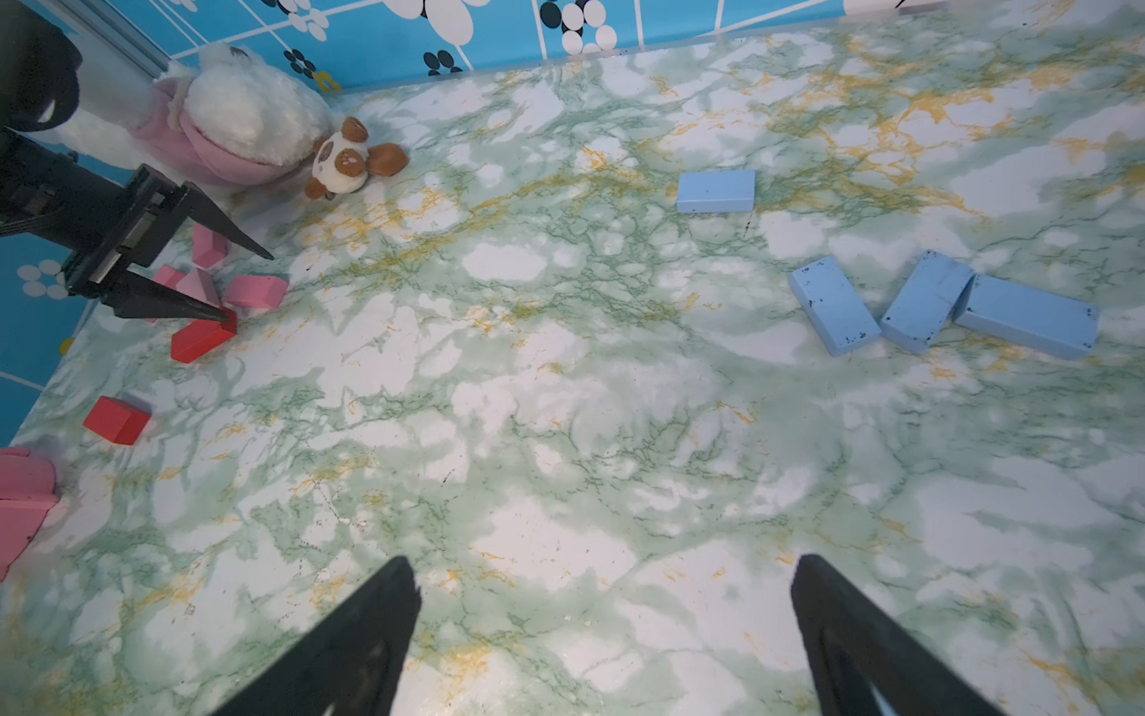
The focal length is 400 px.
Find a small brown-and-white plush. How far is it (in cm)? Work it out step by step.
Pixel: (343, 160)
Endpoints: (339, 132), (360, 186)
Apparent size = sqrt((360 - 339)^2 + (186 - 132)^2) = 58 px
Actual size: about 6.2 cm
Distance from the camera = focal length * actual size / apparent size = 400 * 6.2 / 58 = 42.8 cm
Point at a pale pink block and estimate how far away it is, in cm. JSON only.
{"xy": [252, 292], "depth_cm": 40.2}
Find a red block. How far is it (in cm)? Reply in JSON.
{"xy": [204, 334], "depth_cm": 39.5}
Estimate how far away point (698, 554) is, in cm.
24.3
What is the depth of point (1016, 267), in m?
0.27
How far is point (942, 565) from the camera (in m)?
0.22
